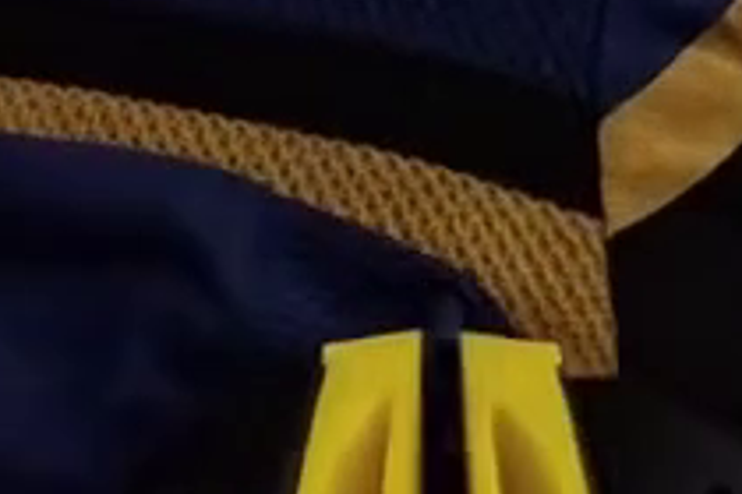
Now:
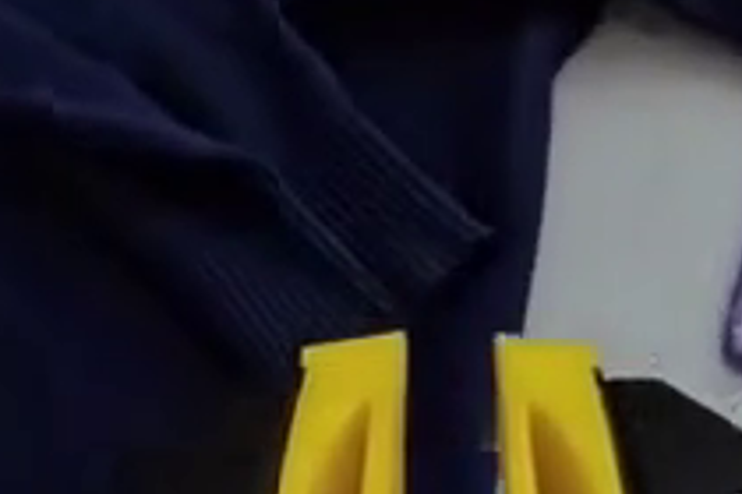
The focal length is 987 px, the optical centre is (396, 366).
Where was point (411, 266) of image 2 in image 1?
out of view
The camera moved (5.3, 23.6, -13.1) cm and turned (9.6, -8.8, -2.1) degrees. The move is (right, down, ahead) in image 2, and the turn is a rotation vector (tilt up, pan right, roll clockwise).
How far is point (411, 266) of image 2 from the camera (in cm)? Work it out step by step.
Match in image 1: out of view, so can't triangulate
Estimated depth ≈ 27.6 cm
